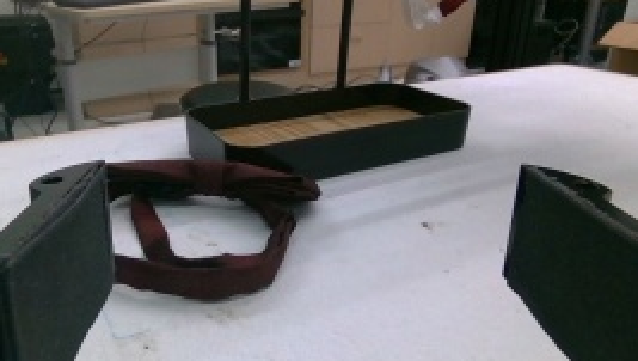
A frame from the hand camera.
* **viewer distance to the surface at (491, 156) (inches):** 15.3
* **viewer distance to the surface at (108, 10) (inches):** 51.3
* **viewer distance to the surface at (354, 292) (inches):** 9.0
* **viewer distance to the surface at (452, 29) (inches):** 124.6
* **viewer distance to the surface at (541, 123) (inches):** 18.6
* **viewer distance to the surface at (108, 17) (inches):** 51.5
